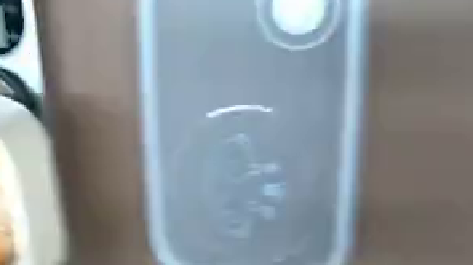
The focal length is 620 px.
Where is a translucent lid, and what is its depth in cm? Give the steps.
Location: (250, 19)
Opposite edges: (143, 111), (360, 111)
Span in pixels = 360 - 143 = 217 px
True span: about 11.6 cm
Distance from the camera = focal length * true span / span in pixels = 620 * 11.6 / 217 = 33.1 cm
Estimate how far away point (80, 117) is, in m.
0.352
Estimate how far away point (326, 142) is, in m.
0.328
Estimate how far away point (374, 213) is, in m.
0.339
